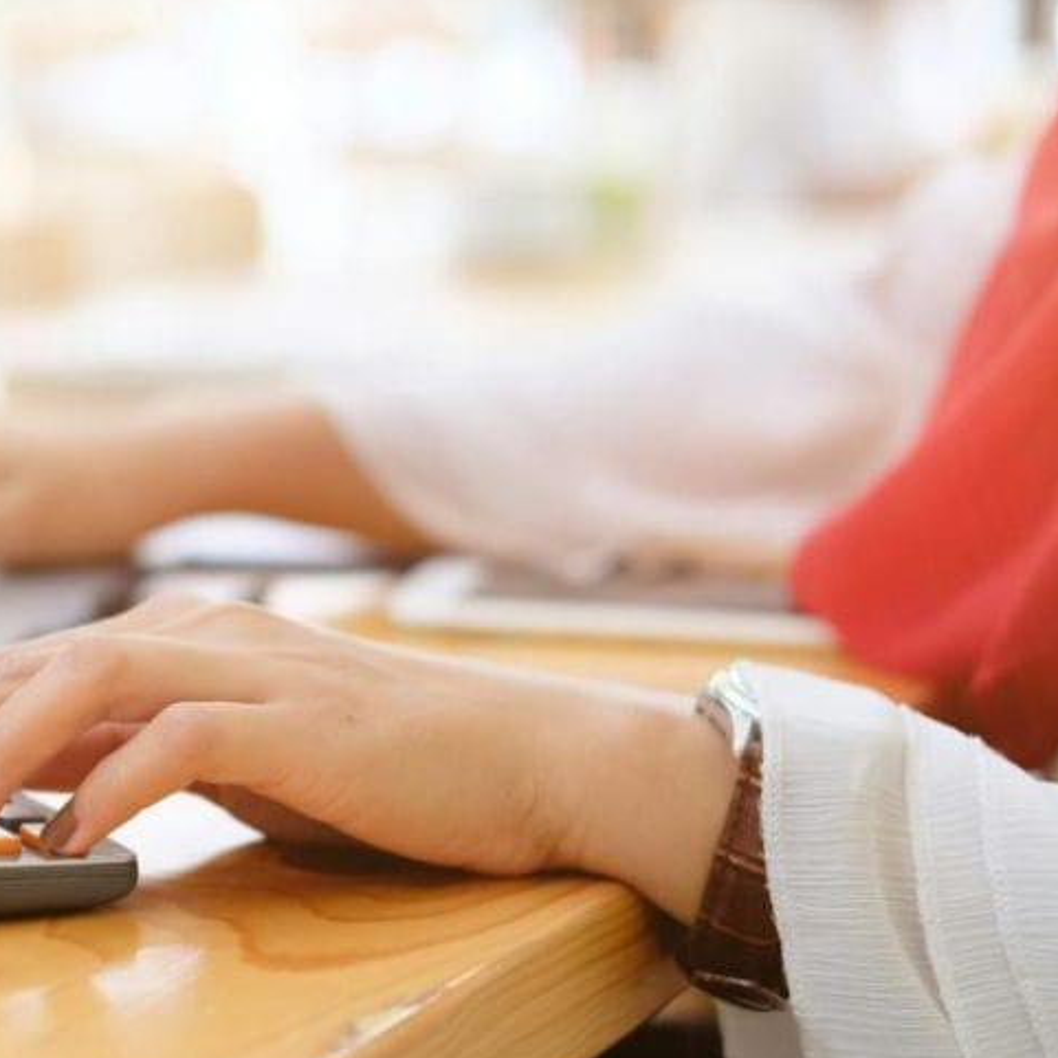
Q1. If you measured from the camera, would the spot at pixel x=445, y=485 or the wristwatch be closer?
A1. the wristwatch

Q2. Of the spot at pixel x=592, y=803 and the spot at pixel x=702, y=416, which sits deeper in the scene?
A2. the spot at pixel x=702, y=416

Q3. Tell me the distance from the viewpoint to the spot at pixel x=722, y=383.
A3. 1185 millimetres

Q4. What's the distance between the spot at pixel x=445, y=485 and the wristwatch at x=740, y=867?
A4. 387 millimetres

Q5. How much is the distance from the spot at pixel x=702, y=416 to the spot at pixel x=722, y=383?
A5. 15 millimetres

